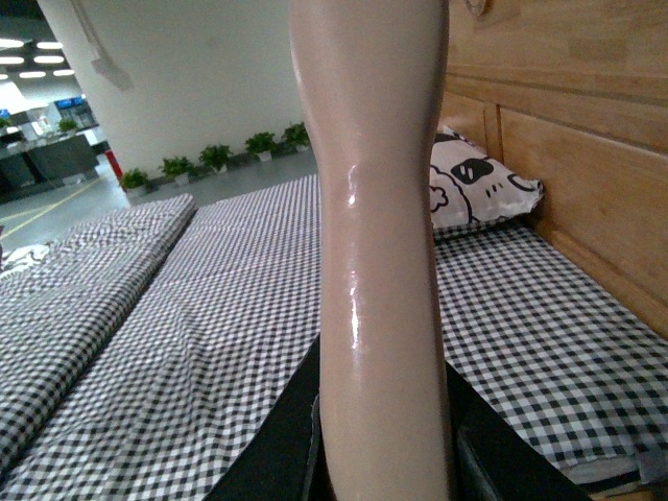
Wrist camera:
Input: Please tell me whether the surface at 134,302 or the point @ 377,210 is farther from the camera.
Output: surface at 134,302
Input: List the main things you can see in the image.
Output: Checkered bedding, patterned pillow, wooden panel, potted plants, glossy beige-pink object
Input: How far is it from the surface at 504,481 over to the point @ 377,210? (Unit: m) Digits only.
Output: 0.051
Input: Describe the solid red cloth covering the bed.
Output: The cloth on the bed isn't solid red; it has a black-and-white checkered pattern.
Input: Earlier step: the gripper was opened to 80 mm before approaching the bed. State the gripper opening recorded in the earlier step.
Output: 80 mm
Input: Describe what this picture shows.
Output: A long, glossy beige-pink object stands up close to the camera in front of a bed with black-and-white checkered bedding, a patterned pillow and a wooden panel, with a row of potted plants along a wall in the background.
